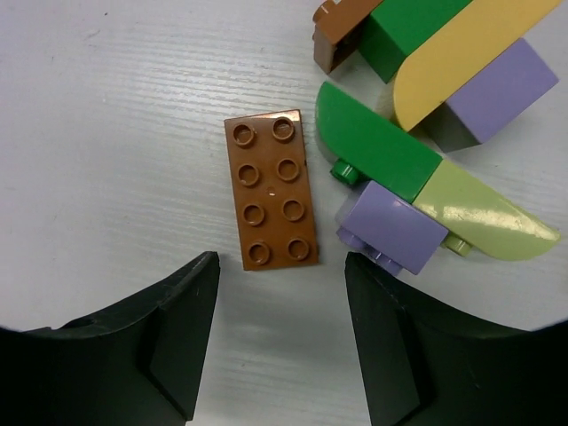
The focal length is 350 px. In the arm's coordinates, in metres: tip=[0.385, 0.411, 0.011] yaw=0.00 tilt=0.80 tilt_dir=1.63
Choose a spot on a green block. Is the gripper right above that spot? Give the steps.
Green block: pixel (374, 150)
Where the gripper would land: (281, 260)
Gap right in the picture ≈ 0.033 m
Gap up in the picture ≈ 0.042 m
Picture right, in the arm's axes = (cos(yaw), sin(yaw)) = (cos(0.00), sin(0.00)) = (1.000, 0.000)
Picture up, in the arm's axes = (-sin(yaw), cos(yaw)) = (0.000, 1.000)
Move = gap right × picture right + gap up × picture up = 0.033 × (1.000, 0.000) + 0.042 × (0.000, 1.000) = (0.033, 0.042) m
New position = tip + move = (0.385, 0.411) + (0.033, 0.042) = (0.418, 0.453) m
Length of the move = √(0.033² + 0.042²) = 0.053 m
Lined up (within 0.02 m)? 0.053 ≥ 0.02, so no
